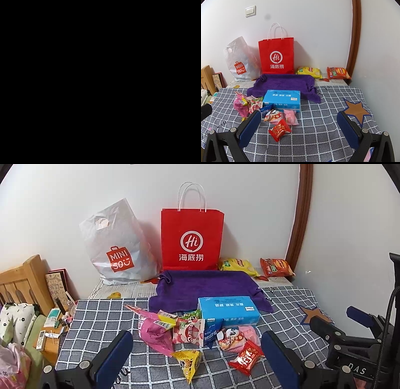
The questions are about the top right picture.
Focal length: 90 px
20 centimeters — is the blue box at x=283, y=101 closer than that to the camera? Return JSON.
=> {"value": false}
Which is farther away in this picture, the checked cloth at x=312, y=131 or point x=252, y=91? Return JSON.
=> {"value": "point x=252, y=91"}
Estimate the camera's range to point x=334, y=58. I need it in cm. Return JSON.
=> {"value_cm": 67.5}
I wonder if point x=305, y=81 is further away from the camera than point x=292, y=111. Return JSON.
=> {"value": true}
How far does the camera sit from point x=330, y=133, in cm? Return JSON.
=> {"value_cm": 26.5}
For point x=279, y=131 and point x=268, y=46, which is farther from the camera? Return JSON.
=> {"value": "point x=268, y=46"}
